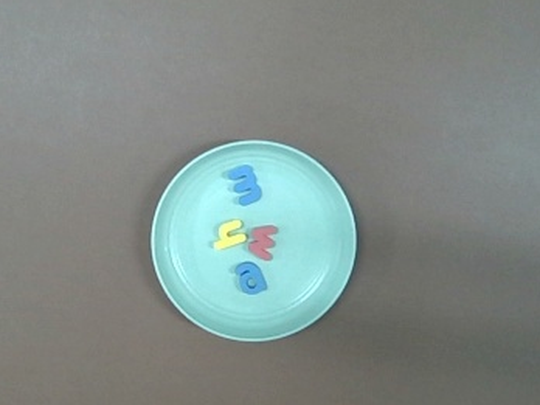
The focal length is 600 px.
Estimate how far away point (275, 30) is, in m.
0.589
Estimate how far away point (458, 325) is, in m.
0.615
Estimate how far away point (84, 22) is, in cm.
59.7
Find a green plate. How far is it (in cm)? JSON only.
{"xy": [253, 289], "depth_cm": 61.3}
